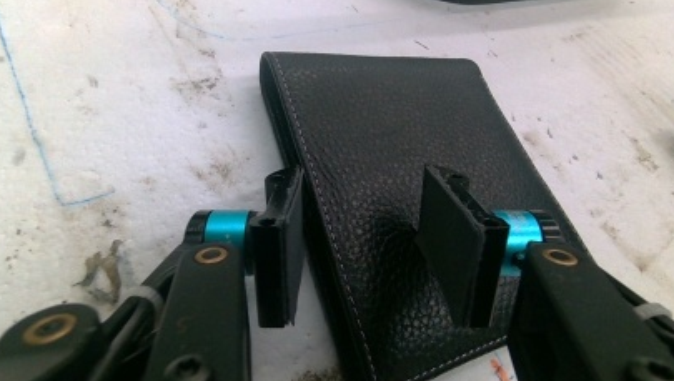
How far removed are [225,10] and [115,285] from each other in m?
0.122

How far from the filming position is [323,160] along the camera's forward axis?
10.4 centimetres

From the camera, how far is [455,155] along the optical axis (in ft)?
0.427

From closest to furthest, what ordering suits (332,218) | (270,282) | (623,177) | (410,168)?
(270,282) → (332,218) → (410,168) → (623,177)

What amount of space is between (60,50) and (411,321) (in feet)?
0.469

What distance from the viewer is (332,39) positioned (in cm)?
16.8

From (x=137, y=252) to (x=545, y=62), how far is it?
0.234m

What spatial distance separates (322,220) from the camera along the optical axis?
0.096m

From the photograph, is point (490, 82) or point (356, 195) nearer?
point (356, 195)

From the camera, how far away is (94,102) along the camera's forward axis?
116 mm

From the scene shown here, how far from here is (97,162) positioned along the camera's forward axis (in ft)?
0.348

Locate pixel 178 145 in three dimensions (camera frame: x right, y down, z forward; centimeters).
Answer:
(-5.2, -1.5, 11.7)

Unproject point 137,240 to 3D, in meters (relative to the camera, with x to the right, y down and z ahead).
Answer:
(-0.055, 0.014, 0.098)

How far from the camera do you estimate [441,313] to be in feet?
0.308

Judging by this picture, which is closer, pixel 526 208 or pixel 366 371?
pixel 366 371

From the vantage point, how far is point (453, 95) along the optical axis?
155 mm

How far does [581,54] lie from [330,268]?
0.790 feet
